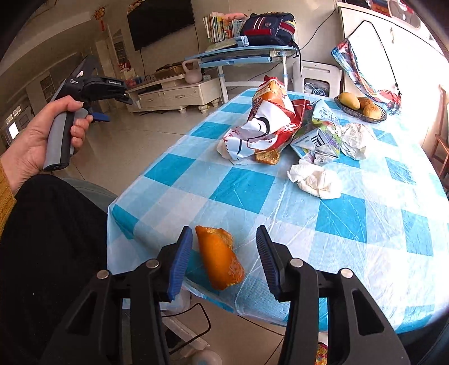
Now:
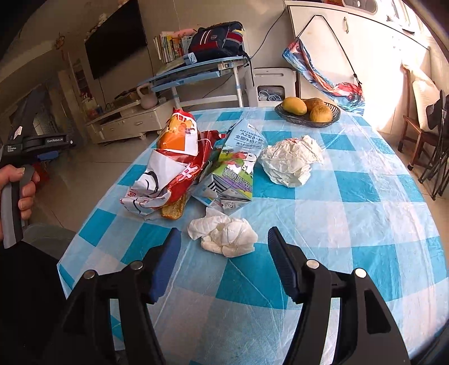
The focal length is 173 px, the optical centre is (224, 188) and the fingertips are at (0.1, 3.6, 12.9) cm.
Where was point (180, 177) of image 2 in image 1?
[284, 129]
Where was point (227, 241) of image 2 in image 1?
[323, 185]
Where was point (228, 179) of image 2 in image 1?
[328, 136]
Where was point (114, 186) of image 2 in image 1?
[186, 136]
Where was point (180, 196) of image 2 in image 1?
[279, 145]
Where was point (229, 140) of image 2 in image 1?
[315, 112]
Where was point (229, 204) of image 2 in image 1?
[321, 158]
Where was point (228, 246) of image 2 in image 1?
[322, 190]
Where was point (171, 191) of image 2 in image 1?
[277, 137]
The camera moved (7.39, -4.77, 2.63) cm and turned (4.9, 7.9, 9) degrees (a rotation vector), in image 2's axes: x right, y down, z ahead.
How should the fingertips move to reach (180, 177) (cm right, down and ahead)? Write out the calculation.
Match in image 1: (284, 129)
Lens distortion: too large to triangulate
Depth: about 15.9 cm
Right of the camera = (x - centre x) * depth / focal length = (180 - 224) * 15.9 / 173 = -4.0 cm
Down from the camera = (y - centre y) * depth / focal length = (177 - 188) * 15.9 / 173 = -1.0 cm
From the fingertips = (right, down, depth) - fingertips = (-4.0, -1.0, 15.9) - (0.1, 3.6, 12.9) = (-4.1, -4.6, 3.0) cm
Would the fingertips close on that exact spot? no
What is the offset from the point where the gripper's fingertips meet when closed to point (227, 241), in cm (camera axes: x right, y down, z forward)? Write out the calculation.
Match in image 1: (323, 185)
Lens distortion: too large to triangulate
Depth: about 13.9 cm
Right of the camera = (x - centre x) * depth / focal length = (227 - 224) * 13.9 / 173 = 0.2 cm
Down from the camera = (y - centre y) * depth / focal length = (241 - 188) * 13.9 / 173 = 4.3 cm
From the fingertips = (right, down, depth) - fingertips = (0.2, 4.3, 13.9) - (0.1, 3.6, 12.9) = (0.1, 0.7, 1.0) cm
Would the fingertips close on that exact spot? maybe
